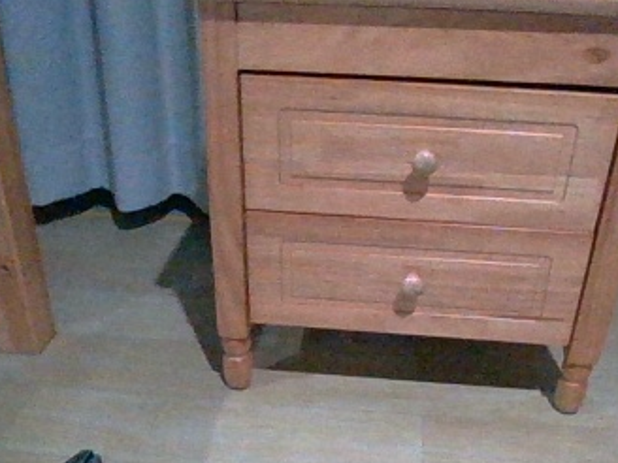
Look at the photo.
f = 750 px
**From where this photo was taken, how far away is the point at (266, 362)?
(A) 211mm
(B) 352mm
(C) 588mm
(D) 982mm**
D

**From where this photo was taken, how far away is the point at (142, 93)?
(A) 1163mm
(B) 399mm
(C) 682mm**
A

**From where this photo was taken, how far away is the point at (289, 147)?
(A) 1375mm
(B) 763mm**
B

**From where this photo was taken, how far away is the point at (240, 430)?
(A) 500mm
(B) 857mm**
B

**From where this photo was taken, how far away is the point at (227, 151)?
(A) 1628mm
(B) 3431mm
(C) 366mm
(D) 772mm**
D

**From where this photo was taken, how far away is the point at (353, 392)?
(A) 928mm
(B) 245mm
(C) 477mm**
A

